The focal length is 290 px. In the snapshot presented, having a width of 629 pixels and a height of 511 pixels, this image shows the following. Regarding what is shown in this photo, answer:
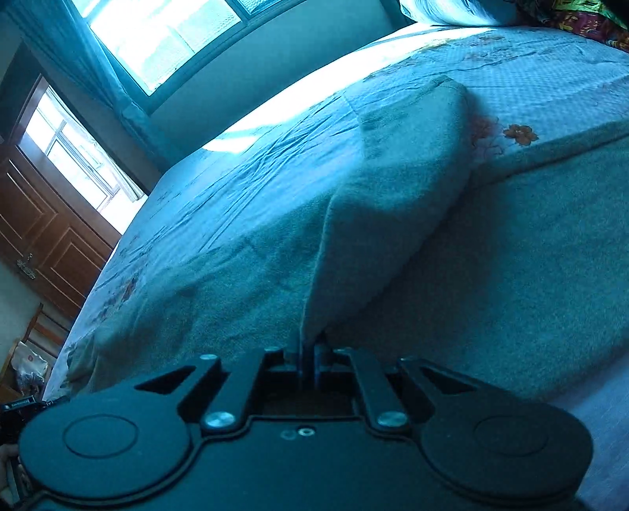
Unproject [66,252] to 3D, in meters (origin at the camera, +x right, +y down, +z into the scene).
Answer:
(-1.919, -0.130, 1.734)

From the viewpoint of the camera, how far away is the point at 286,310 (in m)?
0.180

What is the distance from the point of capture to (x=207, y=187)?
0.579 metres

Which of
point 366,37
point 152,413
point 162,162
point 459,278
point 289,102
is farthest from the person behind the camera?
point 162,162

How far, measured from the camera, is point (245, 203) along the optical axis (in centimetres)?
39.4

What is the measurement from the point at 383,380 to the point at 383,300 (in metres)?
0.079

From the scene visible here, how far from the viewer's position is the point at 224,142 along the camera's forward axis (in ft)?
3.040

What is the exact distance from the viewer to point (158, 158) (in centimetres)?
152.3

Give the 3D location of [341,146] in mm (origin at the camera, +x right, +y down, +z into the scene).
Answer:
(41, -156, 351)

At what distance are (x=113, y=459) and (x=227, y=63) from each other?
182.3cm

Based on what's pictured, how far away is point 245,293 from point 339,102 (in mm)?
427

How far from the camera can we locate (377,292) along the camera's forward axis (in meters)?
0.147

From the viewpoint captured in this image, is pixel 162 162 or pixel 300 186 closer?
pixel 300 186

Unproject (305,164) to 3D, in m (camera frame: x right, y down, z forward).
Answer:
(-0.004, -0.137, 0.372)

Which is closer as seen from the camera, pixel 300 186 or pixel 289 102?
pixel 300 186

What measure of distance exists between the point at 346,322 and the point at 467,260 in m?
0.077

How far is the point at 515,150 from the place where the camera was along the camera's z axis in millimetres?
173

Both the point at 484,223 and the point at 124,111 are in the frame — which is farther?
the point at 124,111

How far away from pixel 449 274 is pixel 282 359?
10.3 cm

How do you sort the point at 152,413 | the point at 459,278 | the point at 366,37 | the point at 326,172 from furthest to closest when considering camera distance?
the point at 366,37 > the point at 326,172 > the point at 459,278 > the point at 152,413

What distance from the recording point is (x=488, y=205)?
16.2cm

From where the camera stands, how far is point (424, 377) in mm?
75

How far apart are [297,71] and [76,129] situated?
10.829 ft
